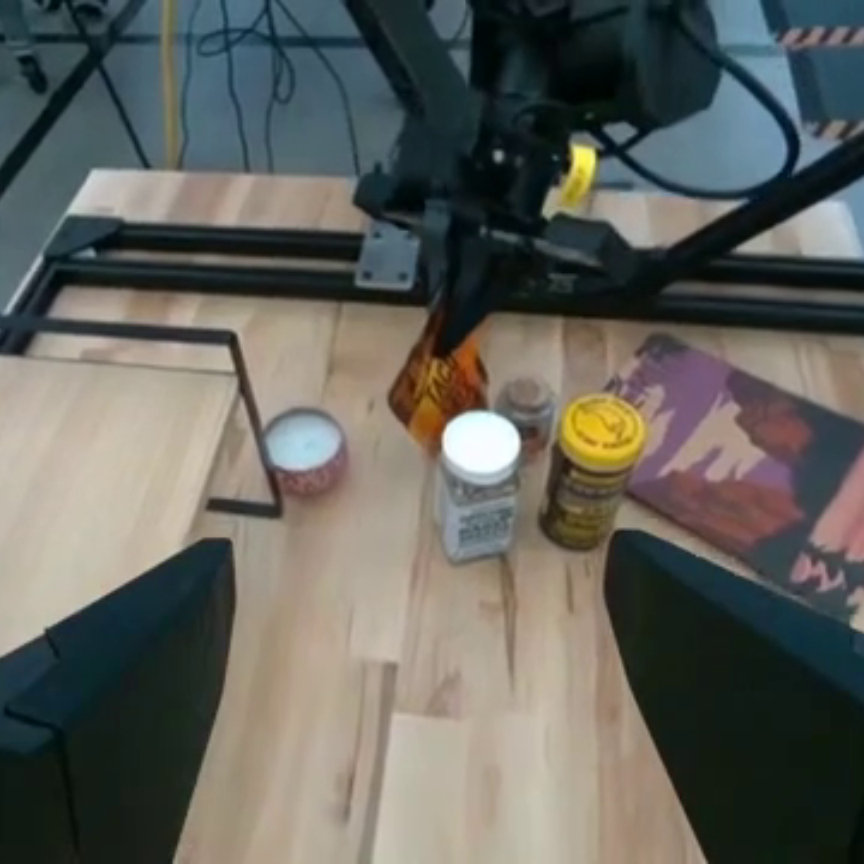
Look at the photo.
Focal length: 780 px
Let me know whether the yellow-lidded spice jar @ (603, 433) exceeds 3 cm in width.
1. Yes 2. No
1. Yes

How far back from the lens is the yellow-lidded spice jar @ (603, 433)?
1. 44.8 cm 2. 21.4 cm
1. 44.8 cm

